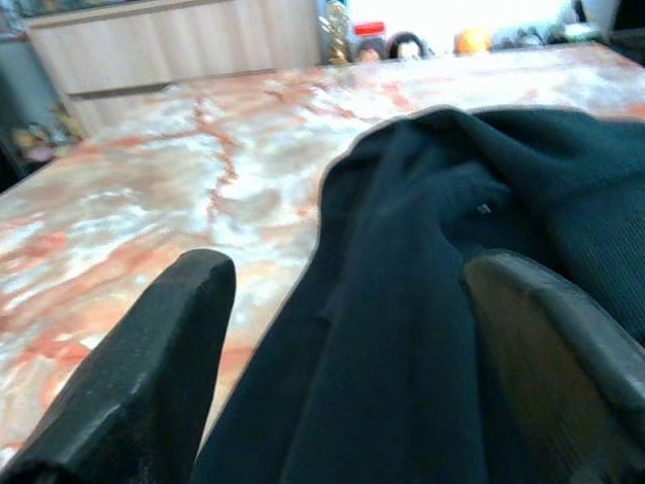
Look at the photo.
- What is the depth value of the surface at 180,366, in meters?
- It's roughly 0.067 m from the lens.
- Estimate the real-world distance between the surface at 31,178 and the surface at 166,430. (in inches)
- Estimated: 24.0 in.
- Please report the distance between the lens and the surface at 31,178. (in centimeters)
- I'd estimate 54.6 cm.
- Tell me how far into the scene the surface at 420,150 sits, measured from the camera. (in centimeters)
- Somewhere near 23.3 cm.
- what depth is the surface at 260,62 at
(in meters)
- It's 0.879 m away.
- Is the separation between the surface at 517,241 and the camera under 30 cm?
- yes
